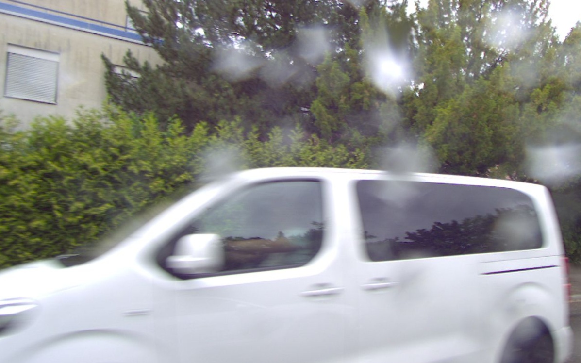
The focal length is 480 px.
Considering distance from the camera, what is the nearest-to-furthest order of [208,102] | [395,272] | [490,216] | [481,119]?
[395,272], [490,216], [481,119], [208,102]

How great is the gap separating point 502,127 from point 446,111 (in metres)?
1.57

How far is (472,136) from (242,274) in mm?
9048

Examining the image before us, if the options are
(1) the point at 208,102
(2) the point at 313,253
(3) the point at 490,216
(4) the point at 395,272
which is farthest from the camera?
(1) the point at 208,102

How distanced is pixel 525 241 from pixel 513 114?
7.61 m

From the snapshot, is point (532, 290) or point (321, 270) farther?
point (532, 290)

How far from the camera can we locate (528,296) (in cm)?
376

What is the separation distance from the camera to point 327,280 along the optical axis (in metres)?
2.95

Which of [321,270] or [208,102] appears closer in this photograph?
[321,270]

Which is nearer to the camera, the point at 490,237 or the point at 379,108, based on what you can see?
the point at 490,237

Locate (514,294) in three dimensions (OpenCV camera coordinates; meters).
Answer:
(1.79, 0.87, 3.68)

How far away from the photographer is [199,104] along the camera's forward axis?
533 inches

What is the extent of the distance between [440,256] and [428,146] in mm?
6862

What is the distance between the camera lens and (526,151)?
10348mm

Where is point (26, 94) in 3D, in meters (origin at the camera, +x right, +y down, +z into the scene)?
(-8.41, -2.62, 16.08)

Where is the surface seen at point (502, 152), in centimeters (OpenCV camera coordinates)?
(509, -68, 1130)

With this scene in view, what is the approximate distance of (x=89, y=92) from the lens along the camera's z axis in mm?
16873

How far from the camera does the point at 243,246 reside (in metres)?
2.82

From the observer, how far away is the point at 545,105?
33.8 feet

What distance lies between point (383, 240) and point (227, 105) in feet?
32.3

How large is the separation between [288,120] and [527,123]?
586cm

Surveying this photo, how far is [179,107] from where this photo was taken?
13160 mm

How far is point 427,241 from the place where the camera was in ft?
11.0
